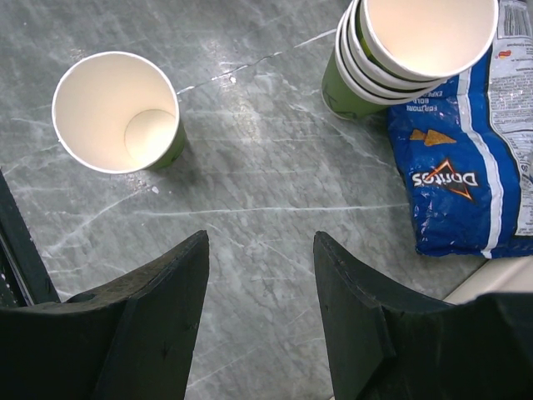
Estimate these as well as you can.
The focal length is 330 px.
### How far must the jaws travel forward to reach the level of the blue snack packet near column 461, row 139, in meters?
0.175 meters

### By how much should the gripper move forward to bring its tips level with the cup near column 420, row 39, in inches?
4.9 inches

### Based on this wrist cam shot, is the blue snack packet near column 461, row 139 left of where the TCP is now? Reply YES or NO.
NO

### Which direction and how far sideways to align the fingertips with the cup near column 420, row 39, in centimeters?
Right 9.7 centimeters

